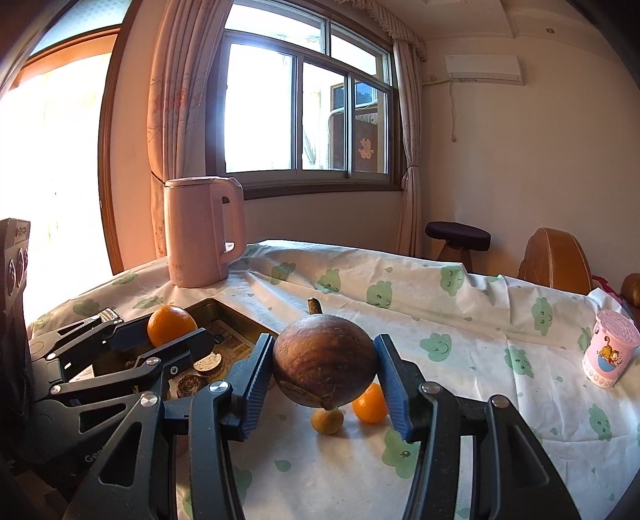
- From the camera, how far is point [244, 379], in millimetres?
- 81 mm
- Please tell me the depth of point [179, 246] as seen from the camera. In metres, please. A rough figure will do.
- 0.42 m
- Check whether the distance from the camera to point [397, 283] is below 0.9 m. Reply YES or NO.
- YES
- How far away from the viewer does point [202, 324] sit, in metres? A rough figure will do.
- 0.32 m
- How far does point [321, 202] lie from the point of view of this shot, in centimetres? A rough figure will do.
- 159 cm
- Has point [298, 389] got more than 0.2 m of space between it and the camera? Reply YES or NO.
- NO
